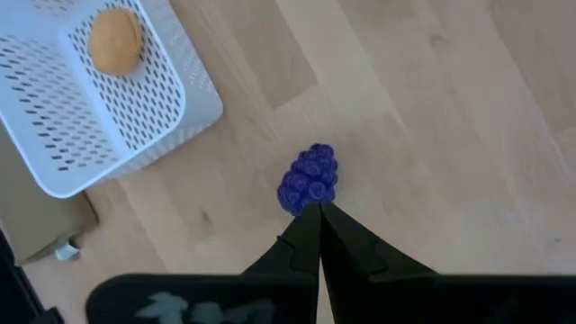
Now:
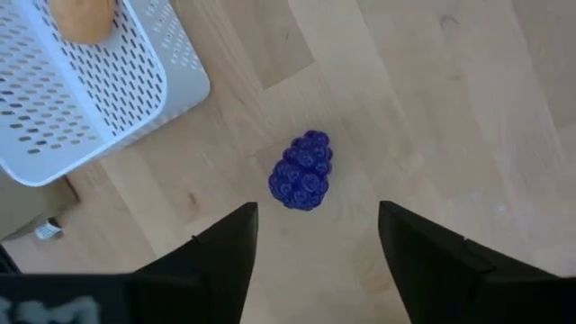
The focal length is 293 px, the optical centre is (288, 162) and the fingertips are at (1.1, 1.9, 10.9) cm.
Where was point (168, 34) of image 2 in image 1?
[187, 61]
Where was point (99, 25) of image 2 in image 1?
[127, 58]
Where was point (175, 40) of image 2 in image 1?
[193, 67]
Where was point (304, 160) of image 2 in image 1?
[311, 170]
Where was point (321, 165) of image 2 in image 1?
[327, 175]
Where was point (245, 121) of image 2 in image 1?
[255, 140]
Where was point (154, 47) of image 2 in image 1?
[175, 67]
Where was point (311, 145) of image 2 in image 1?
[317, 156]
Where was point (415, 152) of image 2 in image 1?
[418, 163]
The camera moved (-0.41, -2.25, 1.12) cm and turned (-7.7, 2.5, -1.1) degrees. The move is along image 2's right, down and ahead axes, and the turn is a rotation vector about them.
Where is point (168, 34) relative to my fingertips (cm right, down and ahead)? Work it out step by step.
In image 1: (187, 61)
Lens distortion: small
With the camera's turn undone = (187, 61) rotated by (7.7, -2.5, 1.1) degrees = (168, 10)
Disparity in y = 10 − 34 = -24 px
Pixels from centre = 10 − 162 = -152 px
Depth = (focal length × move down − pixels from centre × move ahead) ÷ disparity = (293 × (-2.25) − (-152) × 1.12) ÷ (-24) = (-659.25 − (-170.24)) ÷ (-24) = -489.01 ÷ (-24) = 20.4 cm
Right of the camera = (x − centre x) × depth ÷ focal length = (168 − 288) × 20.4 ÷ 293 = -8.4 cm
Down from the camera = (y − centre y) × depth ÷ focal length = (34 − 162) × 20.4 ÷ 293 = -8.9 cm
From the fingertips = (right, down, depth) − fingertips = (-8.4, -8.9, 20.4) − (1.1, 1.9, 10.9) = (-9.5, -10.8, 9.5) cm
Would the fingertips close on that exact spot? no
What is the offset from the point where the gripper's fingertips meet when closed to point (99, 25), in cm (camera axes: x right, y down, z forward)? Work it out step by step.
In image 1: (127, 58)
Lens distortion: small
With the camera's turn undone = (127, 58) rotated by (7.7, -2.5, 1.1) degrees = (102, 4)
Disparity in y = 4 − 25 = -21 px
Pixels from centre = 4 − 162 = -158 px
Depth = (focal length × move down − pixels from centre × move ahead) ÷ disparity = (293 × (-2.25) − (-158) × 1.12) ÷ (-21) = (-659.25 − (-176.96)) ÷ (-21) = -482.29 ÷ (-21) = 23.0 cm
Right of the camera ≈ -15.0 cm
Down from the camera ≈ -10.9 cm
From the fingertips = (right, down, depth) − fingertips = (-15.0, -10.9, 23.0) − (1.1, 1.9, 10.9) = (-16.1, -12.8, 12.1) cm
Would the fingertips close on that exact spot? no
